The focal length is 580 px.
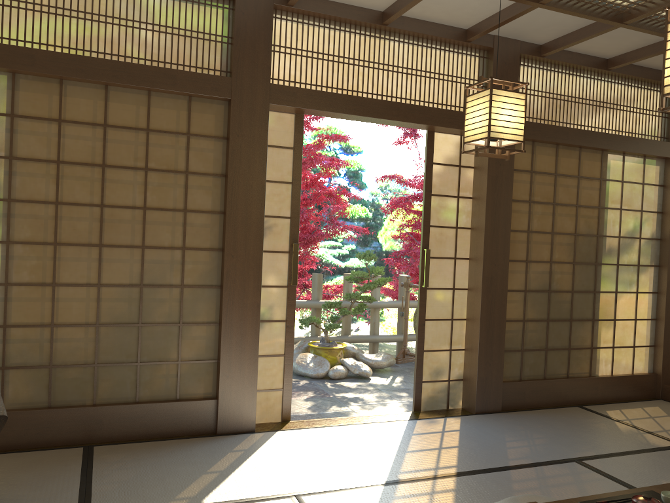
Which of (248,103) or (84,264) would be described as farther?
(248,103)

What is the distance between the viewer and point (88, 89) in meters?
3.58

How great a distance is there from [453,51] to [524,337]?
2.41m

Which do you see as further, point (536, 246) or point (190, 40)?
point (536, 246)

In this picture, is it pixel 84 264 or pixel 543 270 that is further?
pixel 543 270

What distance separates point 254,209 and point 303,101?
0.82 metres

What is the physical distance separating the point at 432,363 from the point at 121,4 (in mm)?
3403

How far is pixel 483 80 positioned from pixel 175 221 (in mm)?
2107

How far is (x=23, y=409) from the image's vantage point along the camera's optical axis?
3491 mm

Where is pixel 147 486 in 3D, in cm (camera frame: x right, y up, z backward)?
(-97, -122, -301)

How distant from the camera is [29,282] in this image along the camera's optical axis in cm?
350

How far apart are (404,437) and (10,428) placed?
2.46 meters

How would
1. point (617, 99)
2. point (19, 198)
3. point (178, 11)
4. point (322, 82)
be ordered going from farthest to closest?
point (617, 99)
point (322, 82)
point (178, 11)
point (19, 198)

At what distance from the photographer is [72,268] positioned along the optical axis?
358 cm

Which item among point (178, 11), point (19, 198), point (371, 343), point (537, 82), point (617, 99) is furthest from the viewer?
point (371, 343)

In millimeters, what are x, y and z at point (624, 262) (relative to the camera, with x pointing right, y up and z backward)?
(2632, -98, -5274)

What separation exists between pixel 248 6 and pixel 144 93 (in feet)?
2.95

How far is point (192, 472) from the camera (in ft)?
10.6

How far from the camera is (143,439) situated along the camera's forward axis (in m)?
3.72

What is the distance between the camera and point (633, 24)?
4026 mm

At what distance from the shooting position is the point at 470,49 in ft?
15.0

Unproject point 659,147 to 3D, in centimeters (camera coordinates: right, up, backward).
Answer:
(295, 94, -526)

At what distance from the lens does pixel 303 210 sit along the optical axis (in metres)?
7.36
